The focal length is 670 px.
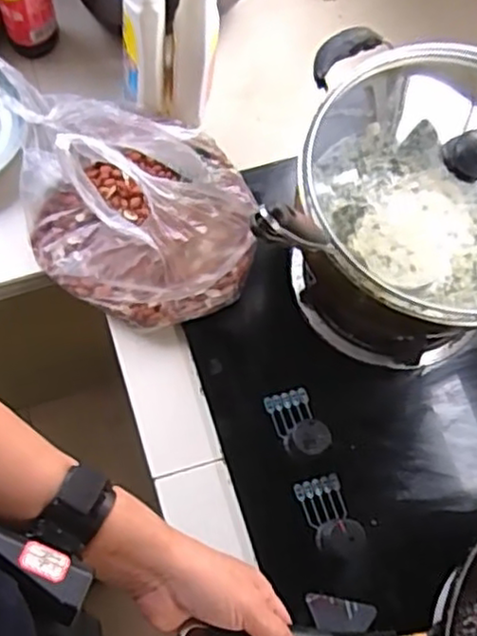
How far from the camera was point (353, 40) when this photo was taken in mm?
644

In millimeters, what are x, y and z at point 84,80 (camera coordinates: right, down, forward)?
(-192, -288, 821)

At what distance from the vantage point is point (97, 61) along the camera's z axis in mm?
824

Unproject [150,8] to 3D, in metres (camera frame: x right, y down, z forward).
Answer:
(-0.086, -0.284, 0.634)

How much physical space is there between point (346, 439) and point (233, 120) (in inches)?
15.75

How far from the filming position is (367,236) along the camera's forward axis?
68.0cm

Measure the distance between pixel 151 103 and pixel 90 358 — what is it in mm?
676

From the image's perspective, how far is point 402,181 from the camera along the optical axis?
70.7 cm

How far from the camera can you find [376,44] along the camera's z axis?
653 mm

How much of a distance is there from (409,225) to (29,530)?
0.469 metres

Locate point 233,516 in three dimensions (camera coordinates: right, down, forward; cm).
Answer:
(-0.8, 20.3, 67.8)

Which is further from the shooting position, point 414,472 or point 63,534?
point 414,472

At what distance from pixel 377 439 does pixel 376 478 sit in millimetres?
41

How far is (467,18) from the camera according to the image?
0.900m

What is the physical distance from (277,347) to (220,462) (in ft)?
0.853

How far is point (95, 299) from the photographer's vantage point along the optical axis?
2.305 feet

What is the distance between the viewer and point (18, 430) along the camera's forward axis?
410mm

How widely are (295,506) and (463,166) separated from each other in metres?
0.351

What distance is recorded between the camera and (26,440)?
1.349 ft
